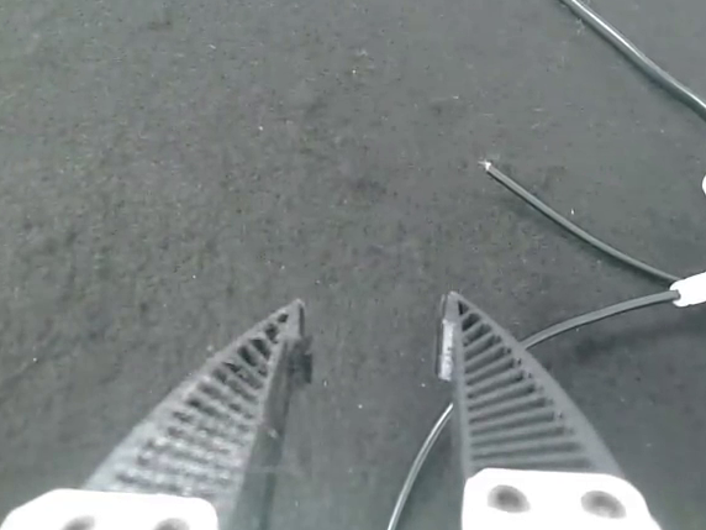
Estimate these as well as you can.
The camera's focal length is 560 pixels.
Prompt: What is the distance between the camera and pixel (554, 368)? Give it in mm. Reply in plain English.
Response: From the lens, pixel (554, 368) is about 175 millimetres away.

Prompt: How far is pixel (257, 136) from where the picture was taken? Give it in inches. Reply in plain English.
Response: Measured from the camera, pixel (257, 136) is 8.8 inches away.

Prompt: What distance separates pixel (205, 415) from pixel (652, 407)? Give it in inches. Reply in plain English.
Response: In the real scene, pixel (205, 415) and pixel (652, 407) are separated by 5.4 inches, point to point.

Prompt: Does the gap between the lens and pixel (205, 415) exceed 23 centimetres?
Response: no

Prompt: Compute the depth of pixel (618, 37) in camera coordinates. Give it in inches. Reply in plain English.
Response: Pixel (618, 37) is at a depth of 9.0 inches.

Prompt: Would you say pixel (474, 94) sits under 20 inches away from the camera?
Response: yes

